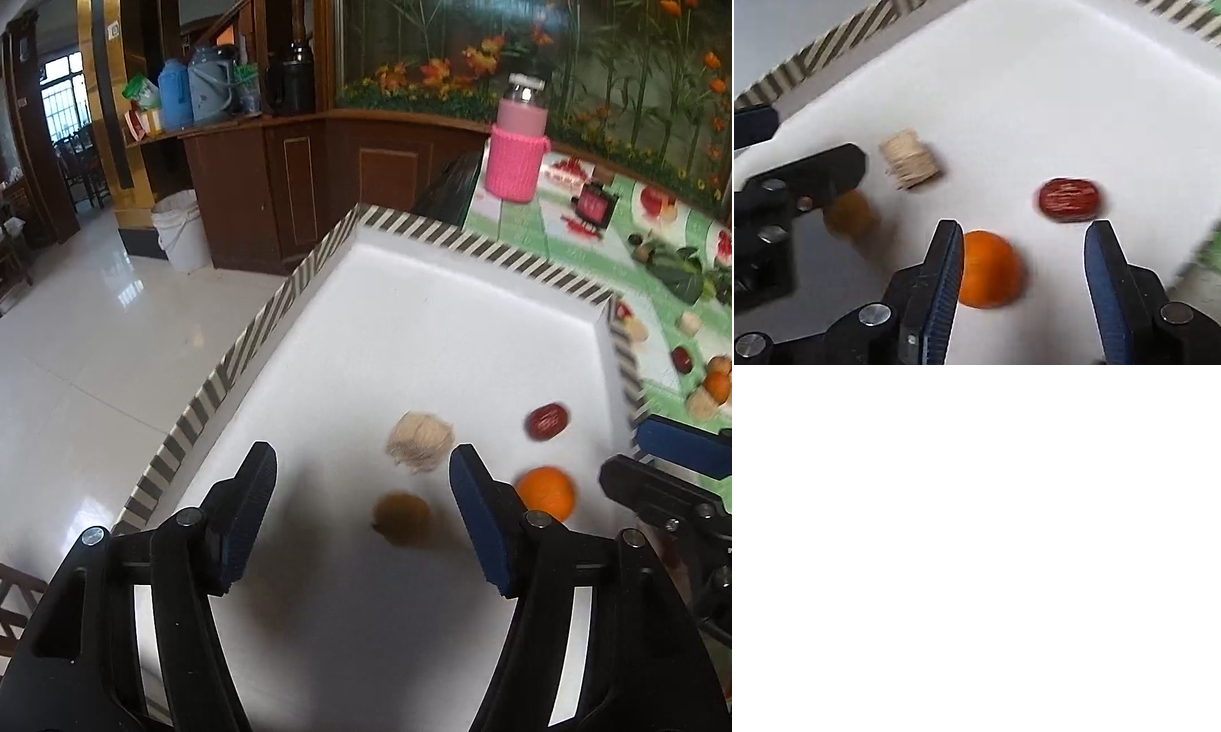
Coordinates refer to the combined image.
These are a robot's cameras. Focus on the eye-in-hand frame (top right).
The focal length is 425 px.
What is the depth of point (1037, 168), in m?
0.204
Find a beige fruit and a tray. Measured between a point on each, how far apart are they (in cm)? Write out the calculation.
Beige fruit: pixel (911, 160), depth ≈ 18.9 cm
Tray: pixel (1083, 52), depth ≈ 25.2 cm
Offset in the image plane ≈ 10.7 cm
Depth offset = 25.2 - 18.9 = 6.3 cm
Distance = √(offset in the image plane² + depth offset²) = √(10.7² + 6.3²) = 12.4 cm
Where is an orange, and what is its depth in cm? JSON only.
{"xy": [988, 270], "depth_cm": 15.0}
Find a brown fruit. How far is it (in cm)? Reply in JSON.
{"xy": [850, 215], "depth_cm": 18.4}
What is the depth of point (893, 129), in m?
0.229
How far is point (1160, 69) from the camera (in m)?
0.237
